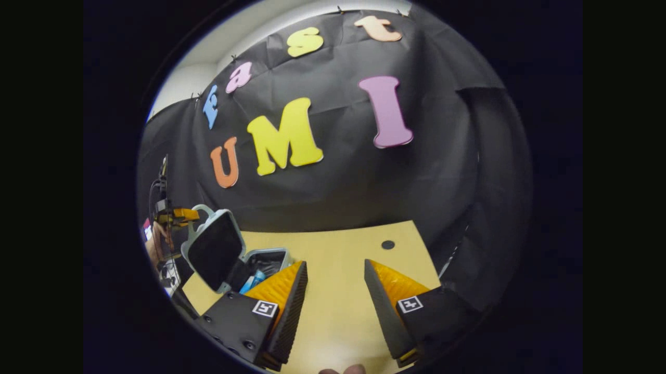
Which object, the spot at 450,211 or the spot at 372,114, has more distance to the camera? The spot at 450,211
Compute the norm of the vector from the spot at 372,114 to the spot at 397,133. 4.7 inches
What's the range from the camera to the spot at 271,146? 27.3 inches
Say which is more distant from the camera: the spot at 311,193 or the spot at 415,237. The spot at 311,193
